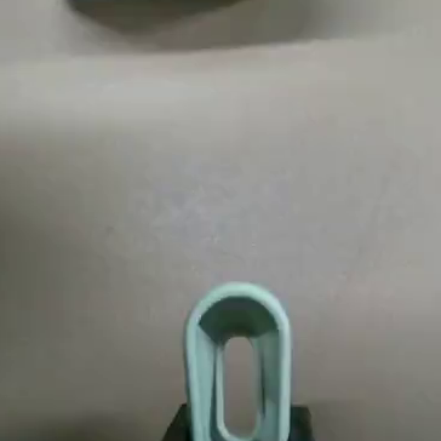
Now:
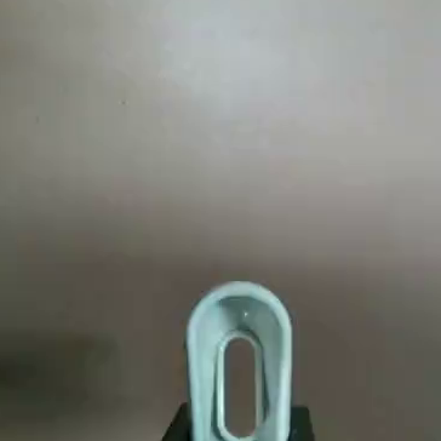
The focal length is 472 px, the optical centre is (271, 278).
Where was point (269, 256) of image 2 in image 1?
[420, 359]
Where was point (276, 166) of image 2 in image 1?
[408, 251]
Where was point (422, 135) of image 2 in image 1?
out of view
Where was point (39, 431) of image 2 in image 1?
out of view
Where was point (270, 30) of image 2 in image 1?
[373, 116]
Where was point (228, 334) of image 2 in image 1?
moved
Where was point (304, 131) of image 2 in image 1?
[432, 210]
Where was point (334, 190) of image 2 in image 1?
out of view
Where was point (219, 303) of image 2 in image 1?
moved
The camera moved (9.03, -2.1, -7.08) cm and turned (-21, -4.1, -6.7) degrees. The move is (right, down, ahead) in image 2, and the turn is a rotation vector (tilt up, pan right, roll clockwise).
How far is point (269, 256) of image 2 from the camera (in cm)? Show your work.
Same point in image 1: (420, 359)
Lens distortion: small
Without the rotation = (420, 359) rotated by (21, 4.1, 6.7) degrees = (457, 204)
Disparity in x = 457 − 269 = 188 px
Pixels from centre = 457 − 271 = 186 px
Depth = (focal length × move right − pixels from centre × move ahead) ÷ disparity = (472 × 9.03 − 186 × (-7.08)) ÷ 188 = (4262.16 − (-1316.88)) ÷ 188 = 5579.04 ÷ 188 = 29.7 cm
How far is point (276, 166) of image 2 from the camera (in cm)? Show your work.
Same point in image 1: (408, 251)
Lens distortion: small
Without the rotation = (408, 251) rotated by (21, 4.1, 6.7) degrees = (473, 84)
Disparity in x = 473 − 276 = 197 px
Pixels from centre = 473 − 271 = 202 px
Depth = (focal length × move right − pixels from centre × move ahead) ÷ disparity = (472 × 9.03 − 202 × (-7.08)) ÷ 197 = (4262.16 − (-1430.16)) ÷ 197 = 5692.32 ÷ 197 = 28.9 cm
